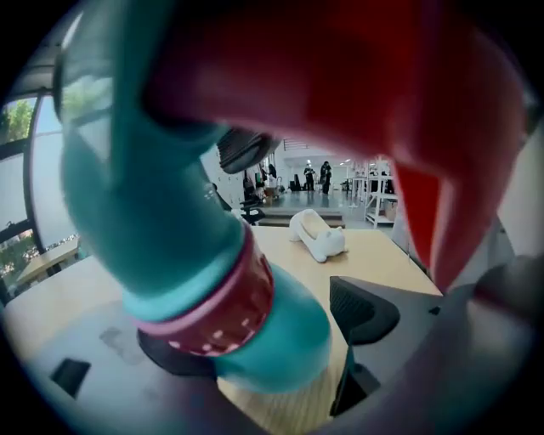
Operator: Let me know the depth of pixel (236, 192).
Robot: The depth is 9.1 feet.
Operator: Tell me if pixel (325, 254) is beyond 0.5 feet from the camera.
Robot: yep
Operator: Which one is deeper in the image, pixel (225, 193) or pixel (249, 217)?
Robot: It would be pixel (225, 193).
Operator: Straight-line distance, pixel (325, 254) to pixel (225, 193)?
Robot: 8.1 feet or so.
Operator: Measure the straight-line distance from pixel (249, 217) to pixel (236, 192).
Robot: They're about 3.5 feet apart.
